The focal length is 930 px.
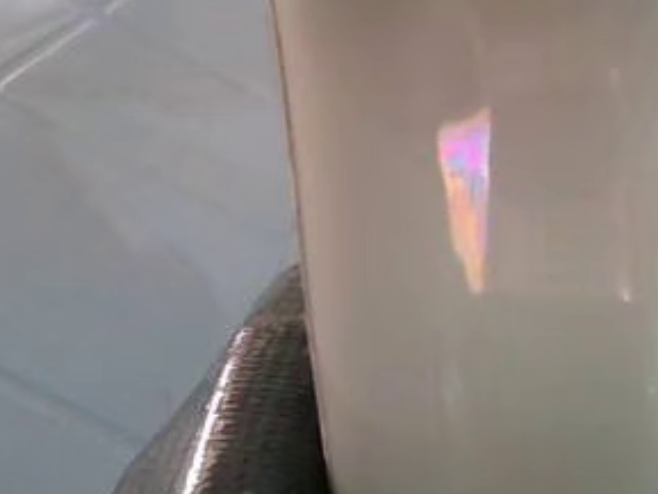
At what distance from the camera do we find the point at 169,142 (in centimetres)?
28.8

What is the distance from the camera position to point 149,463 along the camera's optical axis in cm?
6.4

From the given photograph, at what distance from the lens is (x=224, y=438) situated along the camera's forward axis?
0.062 meters

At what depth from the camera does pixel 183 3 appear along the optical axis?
1.301ft

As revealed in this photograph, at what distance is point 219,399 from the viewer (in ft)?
0.214

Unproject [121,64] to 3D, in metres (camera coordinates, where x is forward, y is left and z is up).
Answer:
(0.325, 0.069, 0.061)

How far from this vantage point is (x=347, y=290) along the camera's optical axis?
0.190 feet

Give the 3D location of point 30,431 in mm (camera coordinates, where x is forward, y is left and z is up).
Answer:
(176, 53, -33)

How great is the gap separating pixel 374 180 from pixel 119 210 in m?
0.200

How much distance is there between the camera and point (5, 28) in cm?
32.1

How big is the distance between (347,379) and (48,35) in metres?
0.294

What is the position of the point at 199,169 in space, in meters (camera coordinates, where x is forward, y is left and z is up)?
(0.280, 0.037, 0.023)

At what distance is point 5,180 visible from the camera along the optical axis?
0.244 m

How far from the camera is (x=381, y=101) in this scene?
5.6 centimetres
